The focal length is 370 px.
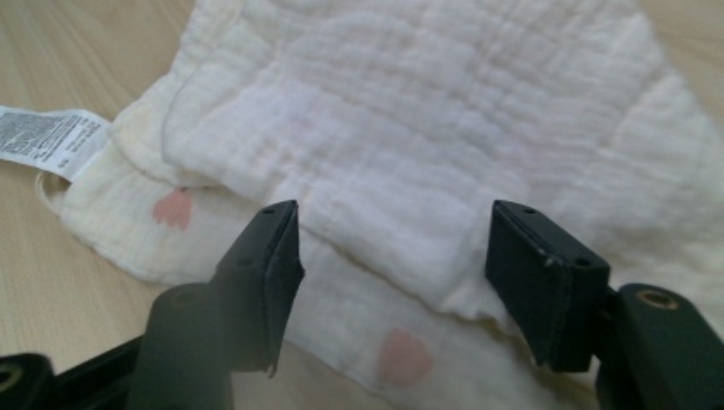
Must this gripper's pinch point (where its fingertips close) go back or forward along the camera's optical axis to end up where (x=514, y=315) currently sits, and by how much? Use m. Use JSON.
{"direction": "back", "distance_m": 0.028}

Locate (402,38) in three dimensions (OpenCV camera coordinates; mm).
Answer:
(13, -55, 122)

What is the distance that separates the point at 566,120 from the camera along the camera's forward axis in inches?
4.82

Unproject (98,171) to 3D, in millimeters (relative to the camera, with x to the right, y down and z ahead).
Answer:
(-102, -13, 144)

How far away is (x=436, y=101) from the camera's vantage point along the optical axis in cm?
12.1

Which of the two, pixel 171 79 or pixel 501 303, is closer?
pixel 501 303

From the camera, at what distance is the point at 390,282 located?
0.375 feet

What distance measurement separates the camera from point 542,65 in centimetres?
12.2

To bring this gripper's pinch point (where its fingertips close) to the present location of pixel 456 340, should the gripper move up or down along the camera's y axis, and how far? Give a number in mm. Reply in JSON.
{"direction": "down", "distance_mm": 32}

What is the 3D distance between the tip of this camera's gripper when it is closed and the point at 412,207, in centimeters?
1.2

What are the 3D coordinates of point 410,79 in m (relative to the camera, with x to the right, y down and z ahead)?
(0.016, -0.041, 0.121)

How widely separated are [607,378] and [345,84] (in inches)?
4.22

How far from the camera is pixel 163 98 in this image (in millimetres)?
151

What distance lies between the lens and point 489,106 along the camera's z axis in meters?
0.12

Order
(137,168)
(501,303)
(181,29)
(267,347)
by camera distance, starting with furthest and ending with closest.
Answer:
(181,29) > (137,168) > (501,303) > (267,347)

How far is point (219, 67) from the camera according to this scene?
13.8 cm

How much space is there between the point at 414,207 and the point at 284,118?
0.05 meters

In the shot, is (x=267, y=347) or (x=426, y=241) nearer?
(x=267, y=347)

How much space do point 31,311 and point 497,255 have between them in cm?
15.5

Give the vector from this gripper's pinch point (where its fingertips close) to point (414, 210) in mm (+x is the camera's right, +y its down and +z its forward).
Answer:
(8, -4, 7)

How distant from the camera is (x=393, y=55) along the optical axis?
0.402 feet

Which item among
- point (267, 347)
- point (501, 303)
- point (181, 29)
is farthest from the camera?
point (181, 29)

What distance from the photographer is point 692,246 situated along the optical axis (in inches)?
4.19

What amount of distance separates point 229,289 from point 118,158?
0.12m

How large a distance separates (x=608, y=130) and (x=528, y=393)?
3.39 inches

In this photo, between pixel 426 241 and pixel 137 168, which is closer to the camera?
pixel 426 241

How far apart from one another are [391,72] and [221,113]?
0.06m
